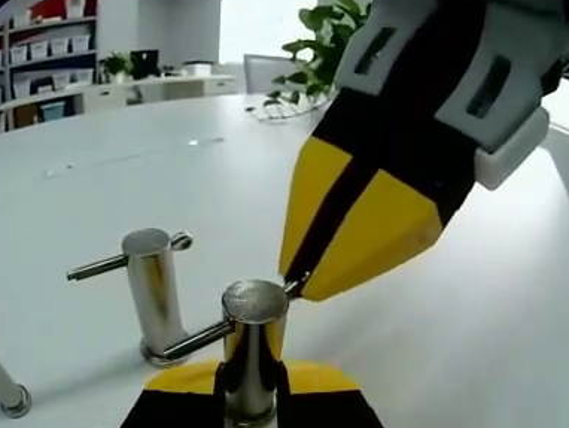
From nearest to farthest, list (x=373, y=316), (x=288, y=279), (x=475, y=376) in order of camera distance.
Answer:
(x=288, y=279), (x=475, y=376), (x=373, y=316)

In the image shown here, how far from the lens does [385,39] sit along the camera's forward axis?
102mm

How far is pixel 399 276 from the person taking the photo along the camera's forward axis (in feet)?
0.70

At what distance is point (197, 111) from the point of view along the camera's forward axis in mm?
801

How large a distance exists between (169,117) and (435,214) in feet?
2.45

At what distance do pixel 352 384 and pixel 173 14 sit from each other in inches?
242.04

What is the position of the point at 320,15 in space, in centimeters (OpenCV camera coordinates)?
(10.9, -50.5, 69.4)

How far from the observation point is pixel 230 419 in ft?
0.36

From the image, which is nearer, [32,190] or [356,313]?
[356,313]

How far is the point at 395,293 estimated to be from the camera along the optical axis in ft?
0.64

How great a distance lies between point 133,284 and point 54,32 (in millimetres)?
5380

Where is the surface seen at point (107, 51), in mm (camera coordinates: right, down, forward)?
(-2738, -2675, 4016)

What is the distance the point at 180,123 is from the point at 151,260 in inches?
24.07

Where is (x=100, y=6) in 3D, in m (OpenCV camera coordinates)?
(-2.816, -3.422, 3.644)

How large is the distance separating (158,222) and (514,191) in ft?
1.83

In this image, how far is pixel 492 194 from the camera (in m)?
0.41

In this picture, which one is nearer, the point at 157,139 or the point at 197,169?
the point at 197,169

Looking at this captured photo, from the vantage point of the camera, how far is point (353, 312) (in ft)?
0.58

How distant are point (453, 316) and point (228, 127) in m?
0.55

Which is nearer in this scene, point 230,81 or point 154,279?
point 154,279

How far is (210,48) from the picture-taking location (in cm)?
413.2

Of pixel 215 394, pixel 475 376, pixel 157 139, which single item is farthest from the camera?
pixel 157 139

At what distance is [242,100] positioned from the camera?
1.04 meters
